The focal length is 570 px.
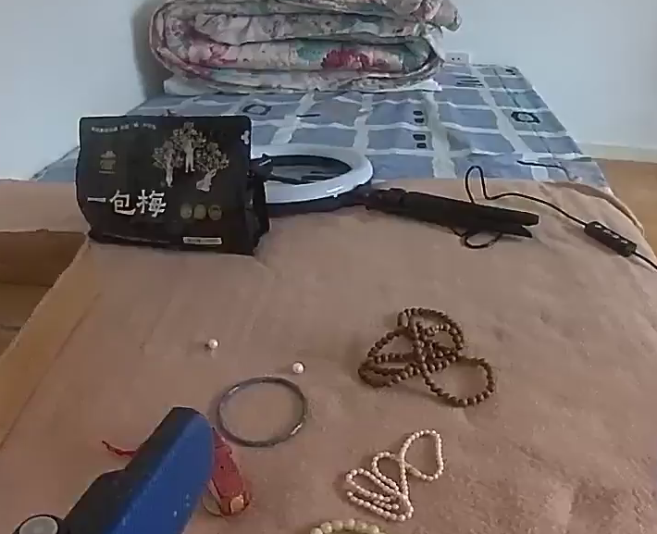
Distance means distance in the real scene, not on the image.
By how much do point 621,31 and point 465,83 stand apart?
2.150 feet

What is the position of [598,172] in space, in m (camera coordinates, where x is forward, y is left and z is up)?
(0.846, -0.436, 0.155)

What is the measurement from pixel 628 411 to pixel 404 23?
1087 mm

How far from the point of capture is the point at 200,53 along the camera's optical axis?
4.293 ft

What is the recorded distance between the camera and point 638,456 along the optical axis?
0.350 m

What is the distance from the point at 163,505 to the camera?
9.2 centimetres

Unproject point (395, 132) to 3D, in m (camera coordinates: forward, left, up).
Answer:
(1.047, -0.123, 0.252)

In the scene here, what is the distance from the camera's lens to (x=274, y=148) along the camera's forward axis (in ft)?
3.016

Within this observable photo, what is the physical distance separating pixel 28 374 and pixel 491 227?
0.520 meters

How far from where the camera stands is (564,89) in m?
1.706

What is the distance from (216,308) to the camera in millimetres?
549

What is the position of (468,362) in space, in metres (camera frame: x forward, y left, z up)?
(0.453, -0.113, -0.079)

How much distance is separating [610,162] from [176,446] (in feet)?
6.547

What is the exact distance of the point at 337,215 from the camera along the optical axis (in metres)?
0.717

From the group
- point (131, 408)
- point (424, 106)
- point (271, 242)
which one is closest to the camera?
point (131, 408)

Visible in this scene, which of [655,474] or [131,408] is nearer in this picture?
[655,474]

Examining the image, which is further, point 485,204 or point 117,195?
point 485,204

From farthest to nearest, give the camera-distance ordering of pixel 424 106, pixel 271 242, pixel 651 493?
pixel 424 106
pixel 271 242
pixel 651 493

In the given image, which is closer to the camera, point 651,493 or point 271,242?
point 651,493

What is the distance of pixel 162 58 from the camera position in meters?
1.317

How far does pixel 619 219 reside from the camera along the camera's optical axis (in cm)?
68.2

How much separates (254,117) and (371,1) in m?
0.380

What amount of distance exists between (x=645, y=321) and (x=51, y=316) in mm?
552
